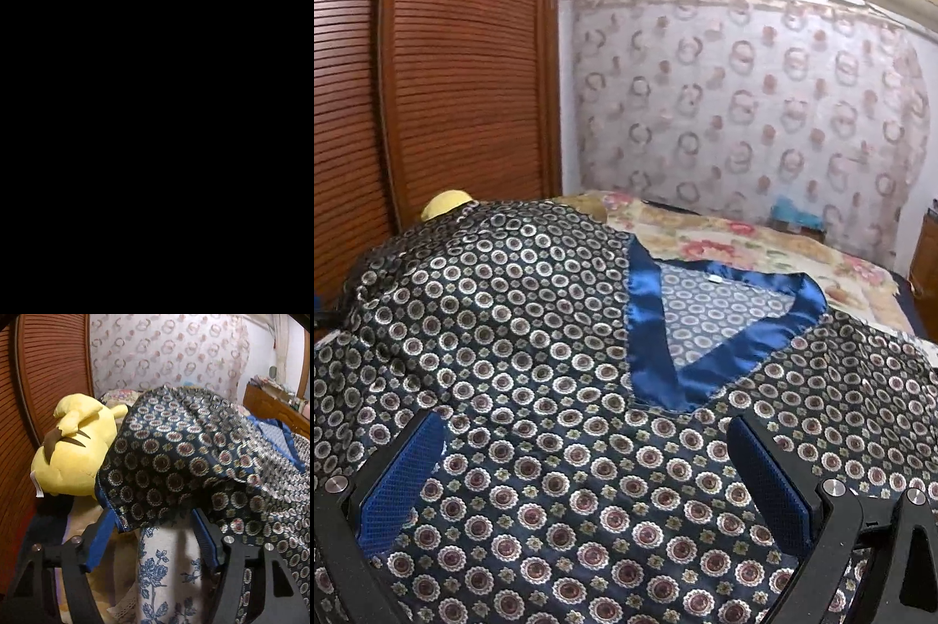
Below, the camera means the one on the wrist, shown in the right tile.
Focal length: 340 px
Report the depth value at the spot at x=318, y=185.
(a) 20.3 inches
(b) 10.2 inches
(c) 2.6 inches
(d) 5.1 inches
-> a
Compared with the spot at x=679, y=204, is the floral bedspread seen at x=733, y=241 farther from the camera?
(a) No
(b) Yes
-> a
When you look at this picture and think about how far things are from the camera, which would you say is nearer, the spot at x=832, y=100 or the spot at x=627, y=578?
(a) the spot at x=832, y=100
(b) the spot at x=627, y=578
-> b
What's the range from the camera to the spot at x=539, y=212?
(a) 14.6 inches
(b) 26.0 inches
-> a
